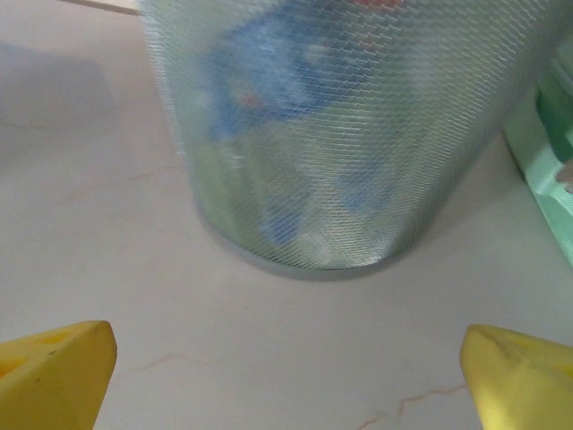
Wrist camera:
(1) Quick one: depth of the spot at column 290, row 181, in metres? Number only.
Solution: 0.171
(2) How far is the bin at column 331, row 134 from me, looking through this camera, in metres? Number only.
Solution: 0.147
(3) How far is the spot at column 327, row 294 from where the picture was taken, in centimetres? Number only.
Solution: 23.8
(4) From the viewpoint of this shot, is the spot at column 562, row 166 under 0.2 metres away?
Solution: no
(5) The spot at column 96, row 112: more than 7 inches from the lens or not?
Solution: yes
